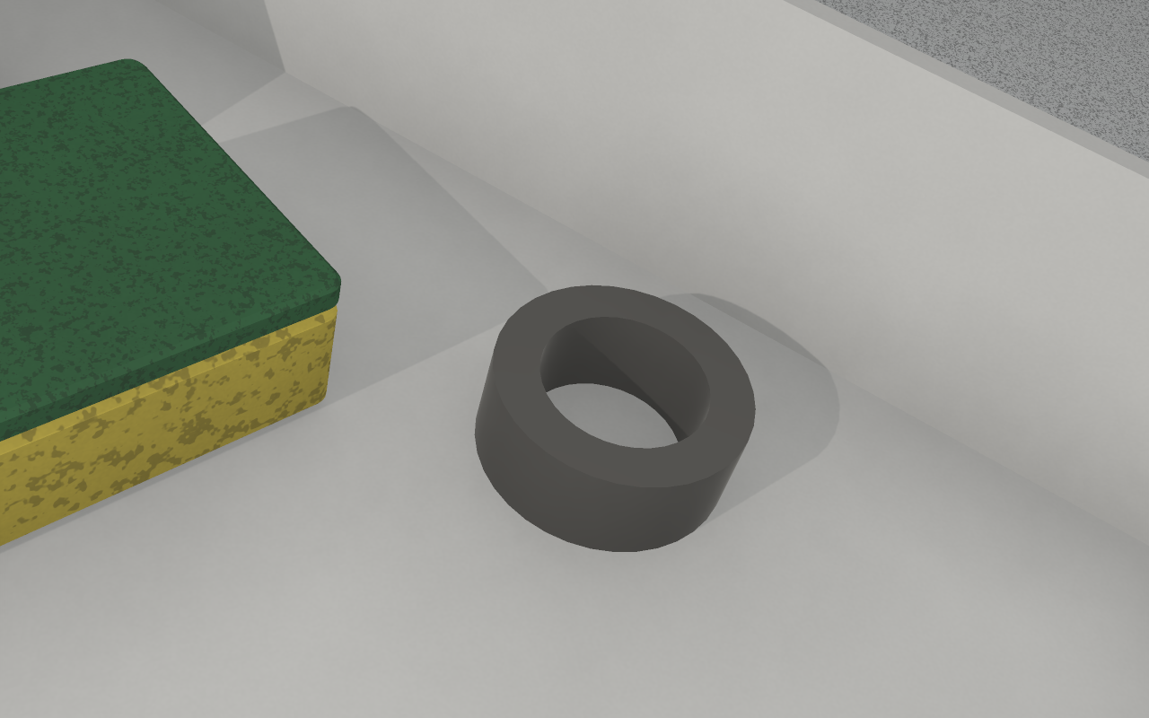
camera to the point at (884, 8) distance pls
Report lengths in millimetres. 1938 mm.
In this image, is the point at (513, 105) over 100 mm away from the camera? Yes.
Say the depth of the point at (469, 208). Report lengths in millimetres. 288 mm.
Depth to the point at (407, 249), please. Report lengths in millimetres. 275 mm.
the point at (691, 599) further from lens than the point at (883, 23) No.
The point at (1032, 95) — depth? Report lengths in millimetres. 1857 mm.
